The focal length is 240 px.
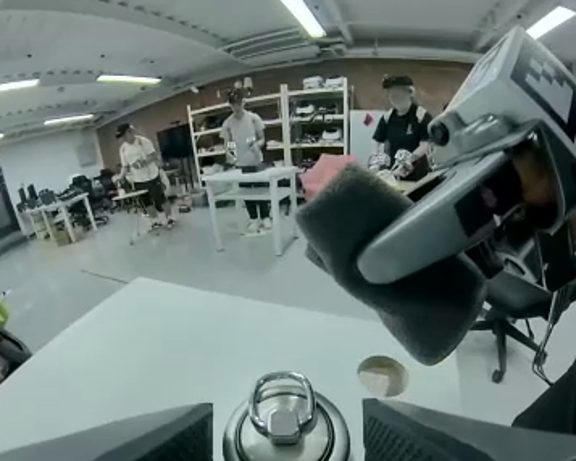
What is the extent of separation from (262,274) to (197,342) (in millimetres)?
1764

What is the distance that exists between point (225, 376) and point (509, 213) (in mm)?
301

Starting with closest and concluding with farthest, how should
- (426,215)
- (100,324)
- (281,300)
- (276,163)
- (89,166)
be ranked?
1. (426,215)
2. (100,324)
3. (281,300)
4. (276,163)
5. (89,166)

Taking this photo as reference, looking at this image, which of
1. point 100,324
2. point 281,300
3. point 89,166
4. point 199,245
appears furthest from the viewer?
point 89,166

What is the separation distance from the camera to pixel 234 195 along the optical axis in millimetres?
2401

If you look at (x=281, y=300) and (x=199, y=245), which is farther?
(x=199, y=245)

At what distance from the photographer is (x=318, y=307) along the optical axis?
1.59m

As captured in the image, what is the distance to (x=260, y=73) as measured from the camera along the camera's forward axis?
417.3cm

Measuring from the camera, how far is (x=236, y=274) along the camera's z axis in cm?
207.9

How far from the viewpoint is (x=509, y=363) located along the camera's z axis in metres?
0.93

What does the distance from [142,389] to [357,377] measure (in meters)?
0.26

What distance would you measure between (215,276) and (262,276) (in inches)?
17.02

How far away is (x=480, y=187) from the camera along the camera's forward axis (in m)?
0.11

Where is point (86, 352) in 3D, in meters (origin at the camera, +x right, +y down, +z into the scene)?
(-0.312, 0.169, 0.277)

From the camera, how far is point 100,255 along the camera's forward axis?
2822mm

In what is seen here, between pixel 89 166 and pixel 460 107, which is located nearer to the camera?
pixel 460 107

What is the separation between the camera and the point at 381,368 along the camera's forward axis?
24.3 centimetres

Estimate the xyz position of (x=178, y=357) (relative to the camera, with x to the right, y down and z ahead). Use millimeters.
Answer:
(-148, 162, 277)

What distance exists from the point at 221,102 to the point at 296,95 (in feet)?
4.84

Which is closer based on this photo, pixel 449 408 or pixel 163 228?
pixel 449 408

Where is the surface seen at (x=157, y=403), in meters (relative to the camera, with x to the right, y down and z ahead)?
(-0.150, 0.187, 0.208)

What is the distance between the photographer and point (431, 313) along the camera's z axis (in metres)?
0.12

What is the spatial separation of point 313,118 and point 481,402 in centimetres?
399.6
